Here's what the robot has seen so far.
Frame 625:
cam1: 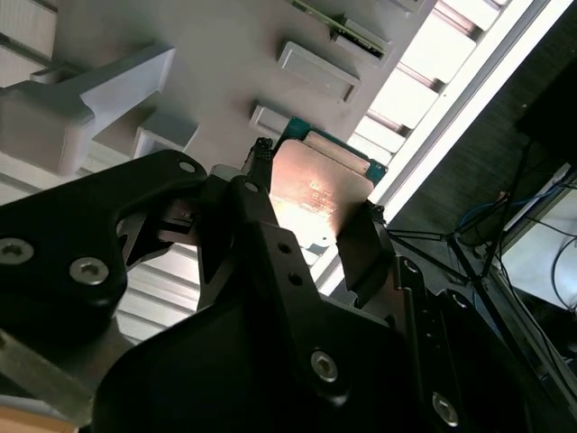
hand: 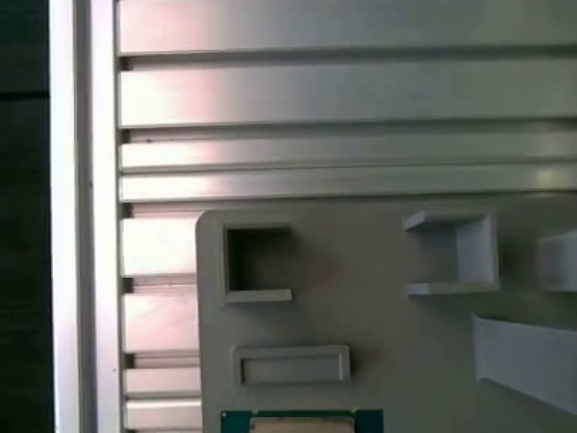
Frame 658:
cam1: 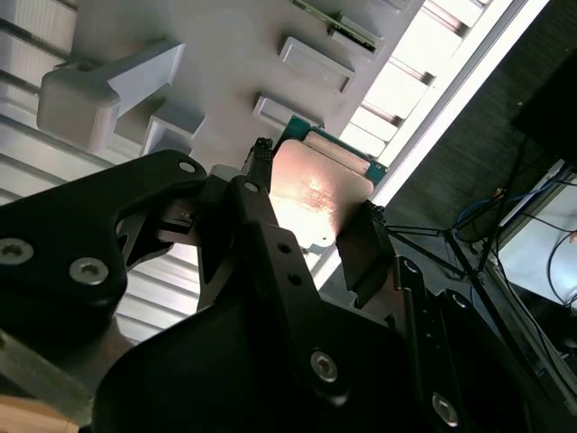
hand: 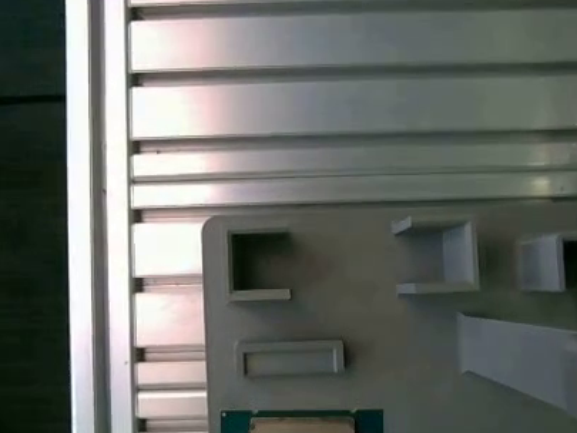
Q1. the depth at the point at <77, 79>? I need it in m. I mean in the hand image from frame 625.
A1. Roughly 0.306 m

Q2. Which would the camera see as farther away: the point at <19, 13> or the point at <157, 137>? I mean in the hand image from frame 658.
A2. The point at <19, 13>

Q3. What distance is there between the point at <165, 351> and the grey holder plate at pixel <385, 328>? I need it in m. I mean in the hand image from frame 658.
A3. Roughly 0.125 m

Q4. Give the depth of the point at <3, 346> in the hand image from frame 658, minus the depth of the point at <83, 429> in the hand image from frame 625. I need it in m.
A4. 0.829 m

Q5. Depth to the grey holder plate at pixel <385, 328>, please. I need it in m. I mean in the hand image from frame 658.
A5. Roughly 0.314 m

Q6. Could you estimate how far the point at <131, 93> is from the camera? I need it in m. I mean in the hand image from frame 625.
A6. Roughly 0.307 m

